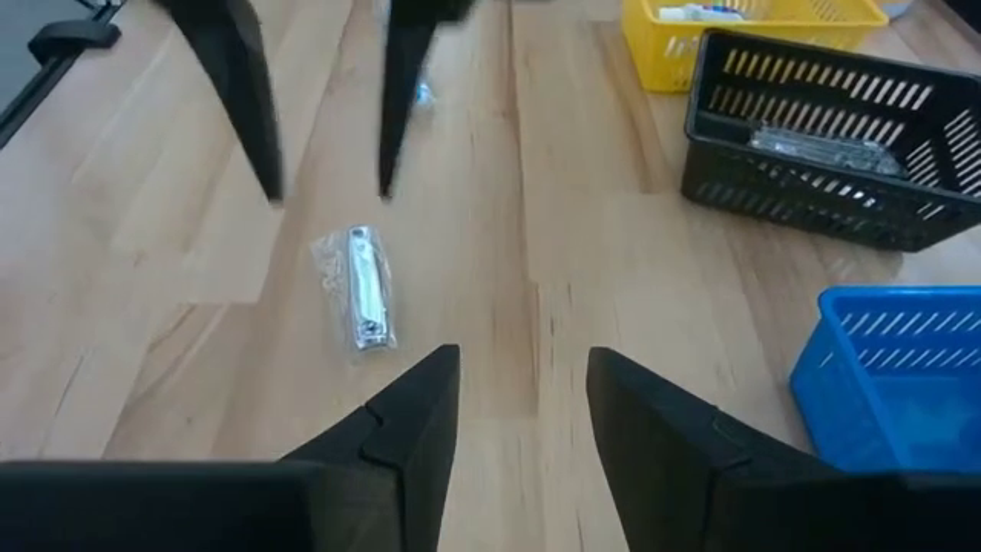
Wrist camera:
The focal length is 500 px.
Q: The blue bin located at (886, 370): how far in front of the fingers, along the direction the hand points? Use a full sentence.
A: The gripper's remaining advance to be level with the blue bin is 10.1 centimeters.
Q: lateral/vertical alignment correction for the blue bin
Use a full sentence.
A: In its own frame, the gripper should go toward the blue bin by 17.3 centimeters to the right and 6.2 centimeters down.
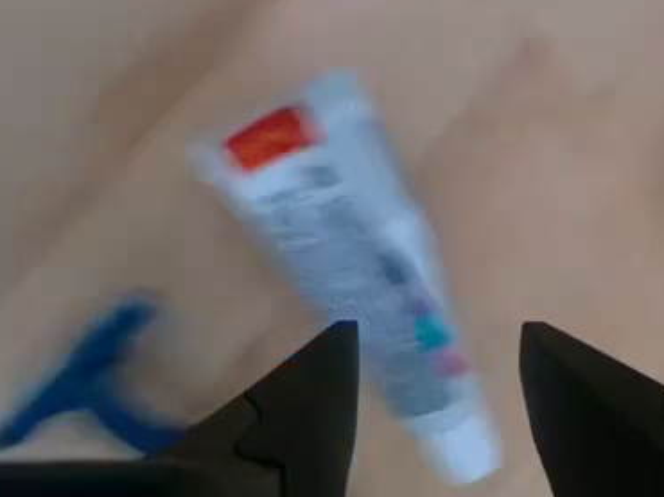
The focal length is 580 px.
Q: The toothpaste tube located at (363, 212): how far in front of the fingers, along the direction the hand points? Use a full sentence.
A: The gripper's remaining advance to be level with the toothpaste tube is 2.3 centimeters.
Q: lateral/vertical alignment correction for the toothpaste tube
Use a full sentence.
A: In its own frame, the gripper should go toward the toothpaste tube by 1.6 centimeters to the left and 2.1 centimeters up.
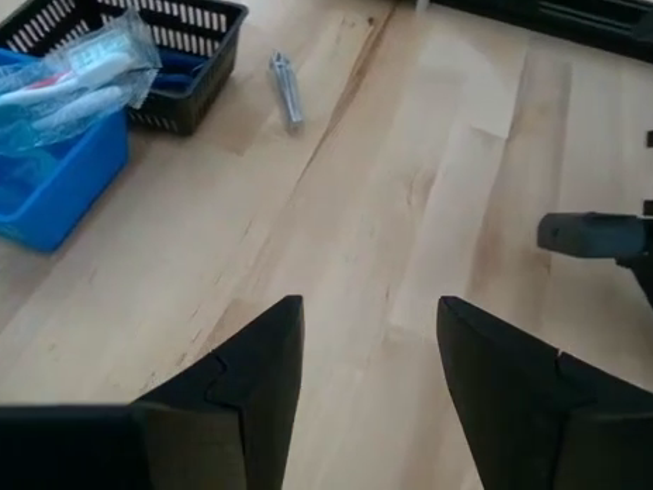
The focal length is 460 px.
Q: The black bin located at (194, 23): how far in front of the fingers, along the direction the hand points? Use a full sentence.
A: The gripper's remaining advance to be level with the black bin located at (194, 23) is 30.4 centimeters.
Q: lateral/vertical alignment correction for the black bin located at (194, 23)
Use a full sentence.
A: In its own frame, the gripper should go toward the black bin located at (194, 23) by 12.1 centimeters to the left and 9.5 centimeters up.
